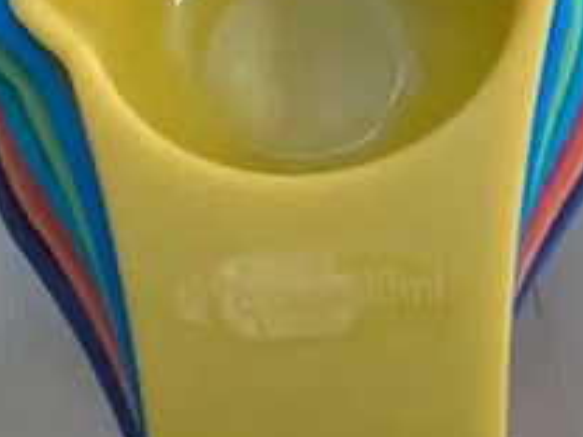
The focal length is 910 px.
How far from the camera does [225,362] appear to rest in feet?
0.293

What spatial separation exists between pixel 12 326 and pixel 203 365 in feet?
0.306

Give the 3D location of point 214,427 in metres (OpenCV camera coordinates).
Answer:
(-0.008, 0.021, 0.088)

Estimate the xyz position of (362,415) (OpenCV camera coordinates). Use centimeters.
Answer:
(0.7, 1.9, 8.8)

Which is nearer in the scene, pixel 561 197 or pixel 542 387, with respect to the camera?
pixel 561 197

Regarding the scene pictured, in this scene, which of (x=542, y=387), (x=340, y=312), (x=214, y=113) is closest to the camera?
(x=340, y=312)

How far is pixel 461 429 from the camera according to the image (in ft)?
0.286

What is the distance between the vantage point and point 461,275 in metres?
0.091

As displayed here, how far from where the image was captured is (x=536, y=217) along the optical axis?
10.2 cm

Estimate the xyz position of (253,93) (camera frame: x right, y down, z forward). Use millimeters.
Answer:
(-5, -15, 112)

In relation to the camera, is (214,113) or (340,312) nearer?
(340,312)

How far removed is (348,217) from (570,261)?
0.086 meters

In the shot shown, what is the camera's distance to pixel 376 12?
0.370ft

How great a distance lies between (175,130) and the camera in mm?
108

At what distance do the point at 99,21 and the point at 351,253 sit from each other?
0.042m

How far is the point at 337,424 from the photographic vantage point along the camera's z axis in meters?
0.087

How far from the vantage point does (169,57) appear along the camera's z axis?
0.368 feet

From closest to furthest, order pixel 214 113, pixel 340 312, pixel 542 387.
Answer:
pixel 340 312
pixel 214 113
pixel 542 387

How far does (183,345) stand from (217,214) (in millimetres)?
14

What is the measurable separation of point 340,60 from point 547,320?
0.243 ft

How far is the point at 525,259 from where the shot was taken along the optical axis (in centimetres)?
10.0

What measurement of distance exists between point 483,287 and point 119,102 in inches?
1.67
